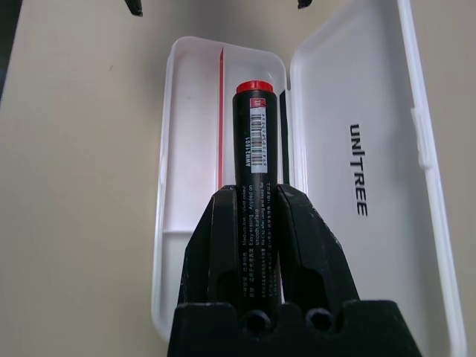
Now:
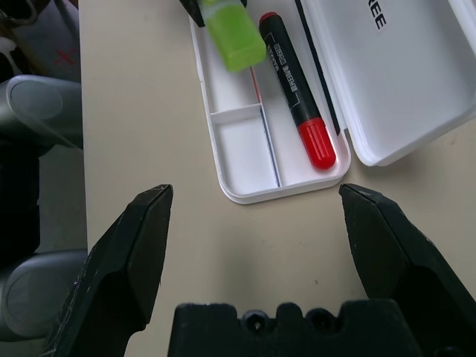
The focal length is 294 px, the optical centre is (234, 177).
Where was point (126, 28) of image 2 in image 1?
[78, 71]
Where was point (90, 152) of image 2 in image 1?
out of view
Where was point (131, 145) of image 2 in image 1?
[45, 238]
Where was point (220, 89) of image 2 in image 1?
[177, 194]
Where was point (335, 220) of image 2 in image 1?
out of view
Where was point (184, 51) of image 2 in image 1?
[145, 129]
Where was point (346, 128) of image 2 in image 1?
hidden
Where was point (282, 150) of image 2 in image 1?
hidden
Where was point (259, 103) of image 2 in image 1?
hidden
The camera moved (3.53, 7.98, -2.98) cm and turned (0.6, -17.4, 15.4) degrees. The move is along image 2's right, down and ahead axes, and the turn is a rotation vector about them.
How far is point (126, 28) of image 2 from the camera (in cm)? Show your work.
Match in image 1: (78, 71)
Lens distortion: small
With the camera's turn undone = (78, 71) rotated by (-0.6, 17.4, -15.4) degrees = (160, 115)
Disparity in y = 115 - 28 = 87 px
Pixels from centre = 115 - 177 = -62 px
Depth = (focal length · move down - pixels from centre · move ahead) / disparity = (294 · 7.98 - (-62) · (-2.98)) / 87 = (2346.12 - 184.76) / 87 = 2161.36 / 87 = 24.8 cm
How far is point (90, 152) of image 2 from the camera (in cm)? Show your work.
Match in image 1: out of view, so can't triangulate
Depth by eye ≈ 21.6 cm
